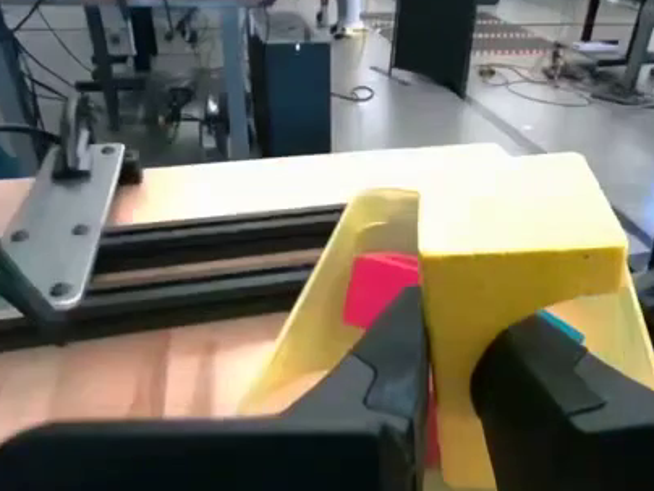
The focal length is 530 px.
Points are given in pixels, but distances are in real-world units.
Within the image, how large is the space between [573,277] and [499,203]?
0.02 meters

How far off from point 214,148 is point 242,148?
0.43m

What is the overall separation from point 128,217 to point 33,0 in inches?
49.32

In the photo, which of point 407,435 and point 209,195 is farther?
point 209,195

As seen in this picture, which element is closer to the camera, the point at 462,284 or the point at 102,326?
the point at 462,284

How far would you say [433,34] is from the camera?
3053 mm

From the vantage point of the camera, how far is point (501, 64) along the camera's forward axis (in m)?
3.47

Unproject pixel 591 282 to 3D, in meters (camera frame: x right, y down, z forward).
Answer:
(0.040, 0.006, 0.076)

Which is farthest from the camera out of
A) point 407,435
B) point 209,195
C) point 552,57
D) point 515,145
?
point 552,57

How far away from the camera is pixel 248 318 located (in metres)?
0.29

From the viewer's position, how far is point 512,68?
343.8cm

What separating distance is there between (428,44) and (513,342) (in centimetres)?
331.4

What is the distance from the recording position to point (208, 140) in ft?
6.90

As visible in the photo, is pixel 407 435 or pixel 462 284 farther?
pixel 462 284

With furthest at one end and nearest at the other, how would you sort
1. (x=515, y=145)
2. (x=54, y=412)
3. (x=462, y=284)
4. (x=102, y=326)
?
(x=515, y=145), (x=102, y=326), (x=54, y=412), (x=462, y=284)

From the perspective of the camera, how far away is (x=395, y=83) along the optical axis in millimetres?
3241

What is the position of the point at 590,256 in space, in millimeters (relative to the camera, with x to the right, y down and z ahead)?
(39, 2, 74)

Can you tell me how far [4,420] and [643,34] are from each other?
3.71 meters

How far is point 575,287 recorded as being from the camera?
7.7cm

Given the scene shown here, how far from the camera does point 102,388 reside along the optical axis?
0.817ft

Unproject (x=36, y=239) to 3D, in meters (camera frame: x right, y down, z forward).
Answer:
(-0.158, -0.004, 0.310)

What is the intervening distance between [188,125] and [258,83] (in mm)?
516

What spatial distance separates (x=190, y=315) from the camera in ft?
0.92
